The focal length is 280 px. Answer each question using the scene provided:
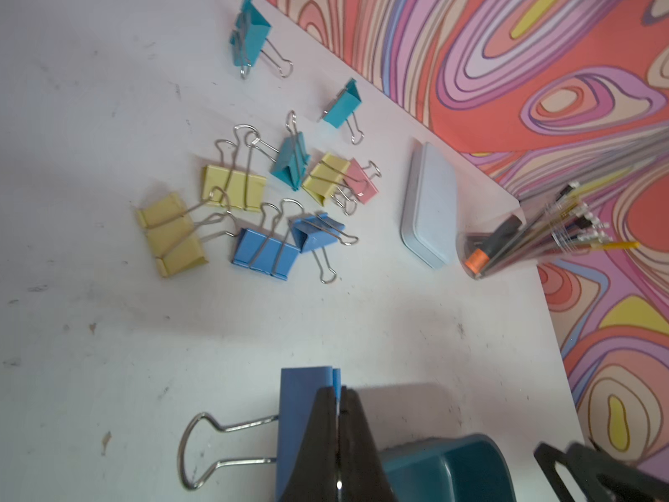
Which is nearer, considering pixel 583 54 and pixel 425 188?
pixel 425 188

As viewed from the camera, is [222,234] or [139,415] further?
[222,234]

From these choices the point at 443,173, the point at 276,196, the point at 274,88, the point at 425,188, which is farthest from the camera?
the point at 443,173

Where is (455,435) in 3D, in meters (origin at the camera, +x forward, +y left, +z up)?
(0.342, -0.147, -0.208)

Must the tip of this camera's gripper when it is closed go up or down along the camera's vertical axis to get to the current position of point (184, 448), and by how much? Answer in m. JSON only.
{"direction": "down", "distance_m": 0.072}

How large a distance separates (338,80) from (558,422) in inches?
26.28

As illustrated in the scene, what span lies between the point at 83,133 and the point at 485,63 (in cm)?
57.3

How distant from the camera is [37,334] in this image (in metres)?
0.16

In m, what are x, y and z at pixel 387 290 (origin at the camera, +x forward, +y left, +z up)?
(0.347, -0.065, -0.045)

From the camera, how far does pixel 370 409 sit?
0.919ft

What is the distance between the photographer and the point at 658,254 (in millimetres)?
575

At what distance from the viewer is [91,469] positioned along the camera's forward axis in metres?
0.16

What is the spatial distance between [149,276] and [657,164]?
0.95 m

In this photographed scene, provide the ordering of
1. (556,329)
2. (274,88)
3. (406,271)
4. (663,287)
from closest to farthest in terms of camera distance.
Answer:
(274,88) → (406,271) → (663,287) → (556,329)

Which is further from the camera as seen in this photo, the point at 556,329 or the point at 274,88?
the point at 556,329

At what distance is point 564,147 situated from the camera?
64.3 centimetres

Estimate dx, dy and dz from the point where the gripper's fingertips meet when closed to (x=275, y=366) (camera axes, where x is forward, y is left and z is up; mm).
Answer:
(141, 50, -41)

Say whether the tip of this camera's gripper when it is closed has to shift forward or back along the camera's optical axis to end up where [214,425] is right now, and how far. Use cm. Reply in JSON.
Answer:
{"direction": "forward", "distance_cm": 10.2}

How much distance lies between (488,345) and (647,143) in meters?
0.60

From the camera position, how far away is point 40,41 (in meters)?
0.20

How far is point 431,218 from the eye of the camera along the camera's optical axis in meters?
0.40

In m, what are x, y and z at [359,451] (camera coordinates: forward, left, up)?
(0.068, -0.006, -0.045)

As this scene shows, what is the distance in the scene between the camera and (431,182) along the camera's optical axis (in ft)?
1.42

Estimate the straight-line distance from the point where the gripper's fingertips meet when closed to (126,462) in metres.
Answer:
0.16

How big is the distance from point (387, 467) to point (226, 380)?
13.8 cm

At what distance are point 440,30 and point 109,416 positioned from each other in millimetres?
586

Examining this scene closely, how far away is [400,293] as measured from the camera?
35.9 centimetres
